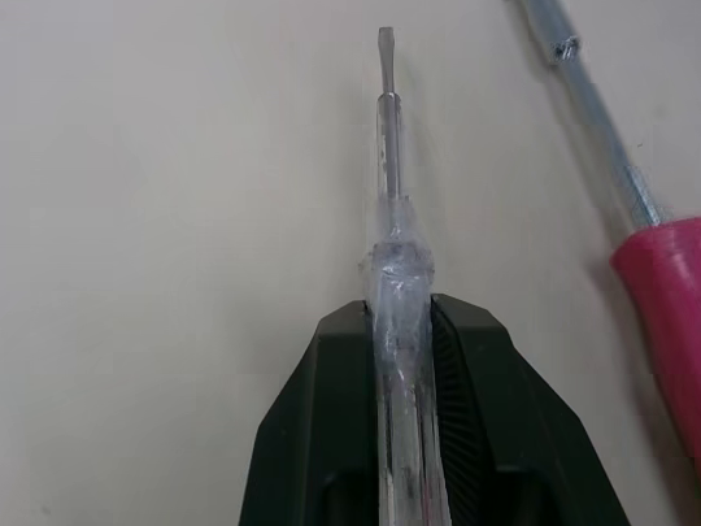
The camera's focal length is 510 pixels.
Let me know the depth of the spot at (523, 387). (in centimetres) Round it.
It's about 7 cm away.

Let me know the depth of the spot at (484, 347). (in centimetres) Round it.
It's about 7 cm away.

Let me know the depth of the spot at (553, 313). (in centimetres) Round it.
It's about 13 cm away.

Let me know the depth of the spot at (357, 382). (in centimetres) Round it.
It's about 7 cm away.

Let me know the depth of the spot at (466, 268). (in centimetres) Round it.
It's about 14 cm away.

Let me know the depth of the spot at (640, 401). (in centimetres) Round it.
It's about 12 cm away.

